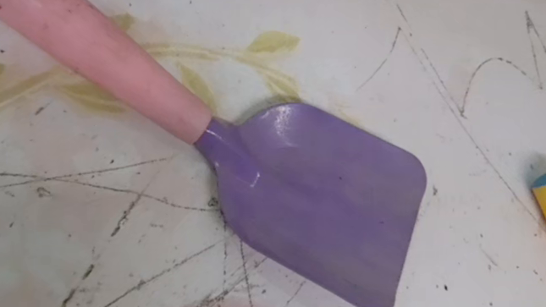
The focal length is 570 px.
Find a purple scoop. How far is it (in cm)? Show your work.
Pixel: (318, 185)
Edge pixels: (198, 140), (409, 242)
Size in pixels = √((409 − 198)² + (242 − 140)²) = 234 px
Real size ≈ 10.0 cm
Distance from the camera = focal length × real size ÷ size in pixels = 570 × 10.0 ÷ 234 = 24.4 cm
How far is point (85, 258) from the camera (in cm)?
21.1
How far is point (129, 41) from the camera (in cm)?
21.8
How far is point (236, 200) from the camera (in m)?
0.233
